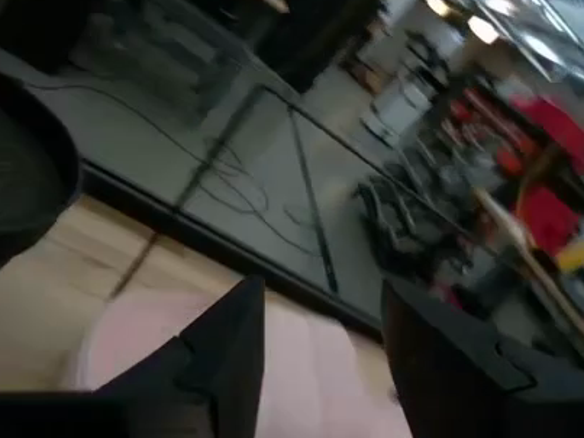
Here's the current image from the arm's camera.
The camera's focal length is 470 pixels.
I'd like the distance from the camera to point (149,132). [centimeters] Roughly 236.7 cm.
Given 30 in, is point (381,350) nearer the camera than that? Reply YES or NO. YES.
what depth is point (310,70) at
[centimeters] Roughly 407.4 cm.
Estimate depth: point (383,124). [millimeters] Roughly 4529 mm.
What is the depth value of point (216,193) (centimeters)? Roughly 237.5 cm.
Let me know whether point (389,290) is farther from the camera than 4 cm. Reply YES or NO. YES.
